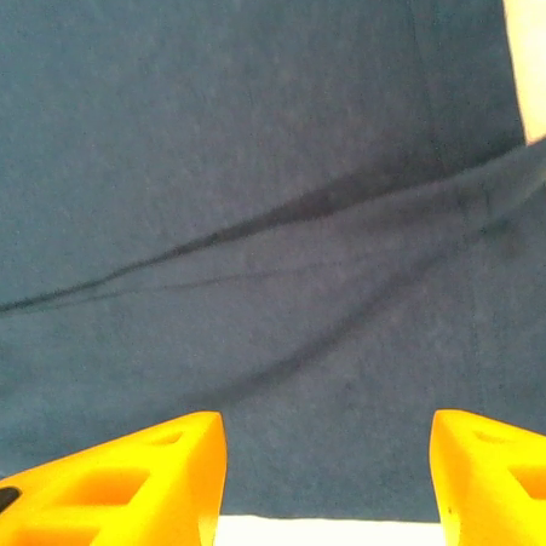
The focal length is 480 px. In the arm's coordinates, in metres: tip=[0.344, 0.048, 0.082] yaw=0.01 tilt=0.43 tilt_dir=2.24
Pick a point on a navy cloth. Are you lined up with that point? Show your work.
Navy cloth: at (245, 191)
Spot straight below the gripper: (383, 334)
Offset right in the image ≈ -0.049 m
Offset up in the image ≈ 0.049 m
Image right, in the arm's axes = (cos(yaw), sin(yaw)) = (cos(0.01), sin(0.01)) = (1.000, 0.010)
Image up, in the arm's axes = (-sin(yaw), cos(yaw)) = (-0.010, 1.000)
Move = offset right × image right + offset up × image up = -0.049 × (1.000, 0.010) + 0.049 × (-0.010, 1.000) = (-0.049, 0.049) m
Goal = tip + move = (0.344, 0.048) + (-0.049, 0.049) = (0.295, 0.097) m
Distance to move = √((-0.049)² + 0.049²) = 0.069 m
Lined up (within 0.02 m)? 0.069 ≥ 0.02, so no
